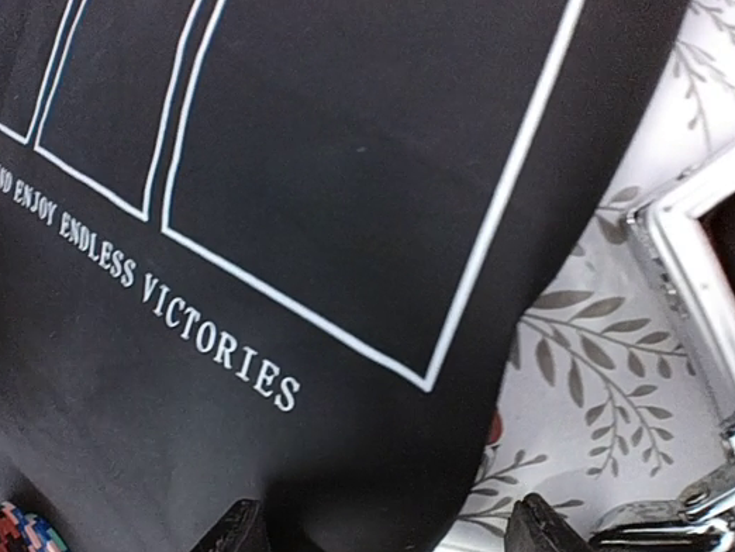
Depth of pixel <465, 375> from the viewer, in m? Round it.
0.08 m
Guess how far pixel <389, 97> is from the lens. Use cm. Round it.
8 cm
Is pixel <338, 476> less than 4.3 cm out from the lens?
no
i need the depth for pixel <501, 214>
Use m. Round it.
0.07 m
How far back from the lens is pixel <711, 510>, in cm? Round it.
6 cm
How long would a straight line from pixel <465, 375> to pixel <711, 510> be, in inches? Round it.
2 in
